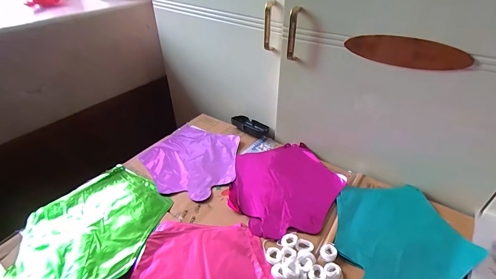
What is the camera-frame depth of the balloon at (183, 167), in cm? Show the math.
Edges: (139, 159), (235, 159)
Physical span parallel to the image plane ≈ 23.1 cm
Span in the image = 235 - 139 = 96 px
Focal length ≈ 270 px
Depth = focal length × physical span / span in the image = 270 × 23.1 / 96 = 65.0 cm
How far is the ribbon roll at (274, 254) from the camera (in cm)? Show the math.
Edges: (273, 246), (273, 265)
Physical span parallel to the image plane ≈ 3.0 cm
Span in the image = 265 - 246 = 19 px
Depth = focal length × physical span / span in the image = 270 × 3.0 / 19 = 42.6 cm
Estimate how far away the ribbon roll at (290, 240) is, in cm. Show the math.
Edges: (280, 240), (297, 240)
Physical span parallel to the image plane ≈ 2.9 cm
Span in the image = 297 - 280 = 17 px
Depth = focal length × physical span / span in the image = 270 × 2.9 / 17 = 46.1 cm
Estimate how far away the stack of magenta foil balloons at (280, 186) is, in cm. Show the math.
Edges: (229, 186), (345, 185)
Physical span parallel to the image plane ≈ 24.6 cm
Span in the image = √((345 - 229)² + (186 - 185)²) = 116 px
Depth = focal length × physical span / span in the image = 270 × 24.6 / 116 = 57.3 cm
